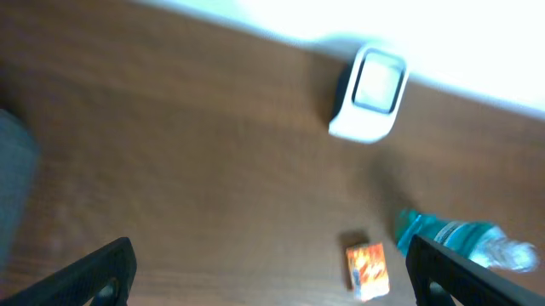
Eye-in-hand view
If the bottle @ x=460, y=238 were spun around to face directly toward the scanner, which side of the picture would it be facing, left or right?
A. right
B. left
B. left
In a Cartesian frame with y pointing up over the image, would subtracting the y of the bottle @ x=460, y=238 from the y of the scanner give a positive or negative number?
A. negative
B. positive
B. positive
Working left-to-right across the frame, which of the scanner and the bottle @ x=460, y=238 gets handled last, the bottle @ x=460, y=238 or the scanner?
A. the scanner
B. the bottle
B. the bottle
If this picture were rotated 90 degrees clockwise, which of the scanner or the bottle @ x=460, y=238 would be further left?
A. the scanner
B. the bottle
B. the bottle
